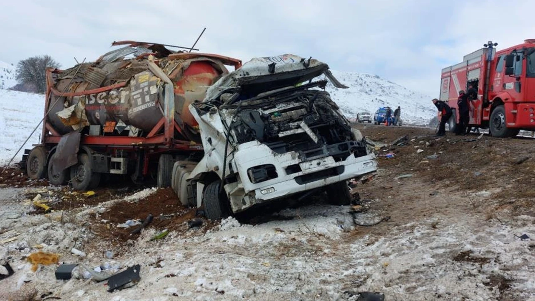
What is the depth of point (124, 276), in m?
3.385
